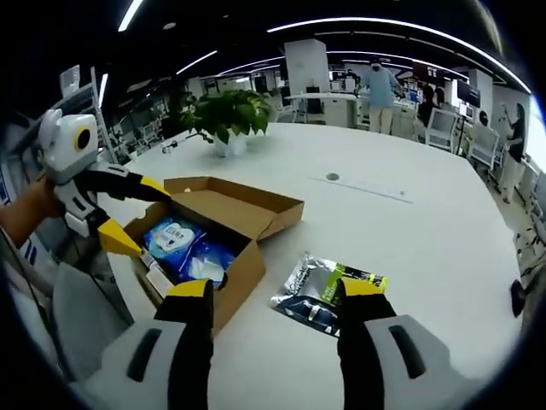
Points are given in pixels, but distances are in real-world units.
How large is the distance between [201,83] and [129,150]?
3393mm

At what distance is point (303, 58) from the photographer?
13.541 feet

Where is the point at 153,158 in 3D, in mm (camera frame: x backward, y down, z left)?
(-1050, -310, 862)

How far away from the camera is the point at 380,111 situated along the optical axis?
6.615ft

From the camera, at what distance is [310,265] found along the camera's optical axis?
0.960 ft

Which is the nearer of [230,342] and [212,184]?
[230,342]

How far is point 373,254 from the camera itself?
11.15 inches

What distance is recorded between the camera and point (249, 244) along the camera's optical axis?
0.232 meters

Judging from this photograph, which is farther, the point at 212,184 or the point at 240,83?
the point at 240,83

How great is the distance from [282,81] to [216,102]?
18.968 feet

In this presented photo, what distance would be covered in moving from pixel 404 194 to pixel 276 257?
1.255 feet

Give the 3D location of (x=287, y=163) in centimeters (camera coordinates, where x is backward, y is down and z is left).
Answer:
(-61.3, -13.3, -4.8)

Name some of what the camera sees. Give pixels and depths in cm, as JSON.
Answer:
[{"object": "white worktop", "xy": [409, 231], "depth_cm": 30.4}, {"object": "silver-green pouch", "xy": [328, 295], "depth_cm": 24.1}]

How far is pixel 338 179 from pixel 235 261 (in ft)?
1.279

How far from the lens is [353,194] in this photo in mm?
431

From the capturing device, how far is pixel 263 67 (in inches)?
194.16

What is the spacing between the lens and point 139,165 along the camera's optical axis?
101.6cm
